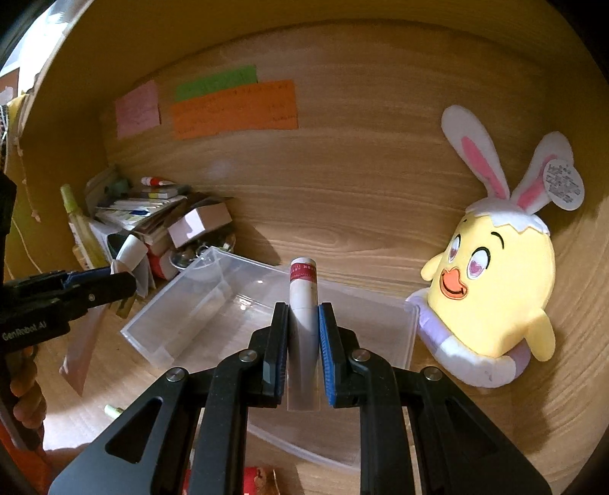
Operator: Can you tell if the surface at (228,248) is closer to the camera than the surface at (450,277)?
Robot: no
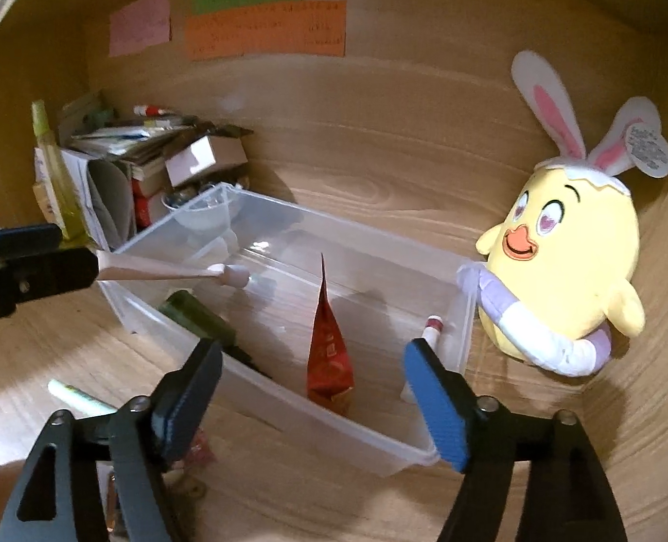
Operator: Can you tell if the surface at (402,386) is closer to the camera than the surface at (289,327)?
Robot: yes
